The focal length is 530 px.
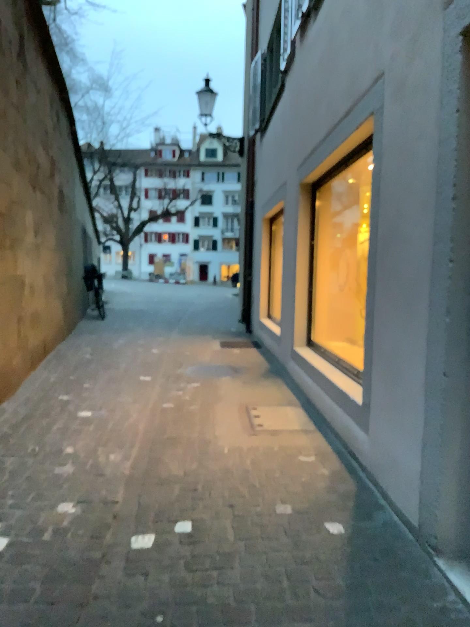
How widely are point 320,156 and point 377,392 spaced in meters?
2.21

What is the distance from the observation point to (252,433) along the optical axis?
3.70 meters

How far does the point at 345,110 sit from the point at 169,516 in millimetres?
2759

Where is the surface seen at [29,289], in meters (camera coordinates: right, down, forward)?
(-1.93, -0.17, 4.98)

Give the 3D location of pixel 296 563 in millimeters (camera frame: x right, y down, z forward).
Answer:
(251, 1036, 2127)

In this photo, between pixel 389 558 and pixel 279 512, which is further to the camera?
pixel 279 512

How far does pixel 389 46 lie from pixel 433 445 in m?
1.95

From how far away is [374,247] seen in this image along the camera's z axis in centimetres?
284

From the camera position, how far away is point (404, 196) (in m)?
2.51

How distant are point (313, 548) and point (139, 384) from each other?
2.95 meters

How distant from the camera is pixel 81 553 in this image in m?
2.21

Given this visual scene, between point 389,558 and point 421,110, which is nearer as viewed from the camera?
point 389,558

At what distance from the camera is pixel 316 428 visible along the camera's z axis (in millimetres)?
3881

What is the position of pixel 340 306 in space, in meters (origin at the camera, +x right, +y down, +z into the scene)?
(0.91, 0.00, 4.49)

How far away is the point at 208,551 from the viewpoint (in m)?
2.23

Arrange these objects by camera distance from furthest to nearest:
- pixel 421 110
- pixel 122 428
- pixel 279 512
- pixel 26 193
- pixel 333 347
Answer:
pixel 26 193, pixel 333 347, pixel 122 428, pixel 279 512, pixel 421 110

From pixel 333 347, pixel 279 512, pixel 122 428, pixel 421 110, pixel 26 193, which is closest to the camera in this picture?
pixel 421 110

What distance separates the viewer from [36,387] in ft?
15.3

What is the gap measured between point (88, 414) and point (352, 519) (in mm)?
2309

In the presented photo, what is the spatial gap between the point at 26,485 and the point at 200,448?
3.54ft

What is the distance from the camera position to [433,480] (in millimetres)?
2145

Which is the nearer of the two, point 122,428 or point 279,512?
point 279,512

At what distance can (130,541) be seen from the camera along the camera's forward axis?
2.31 metres
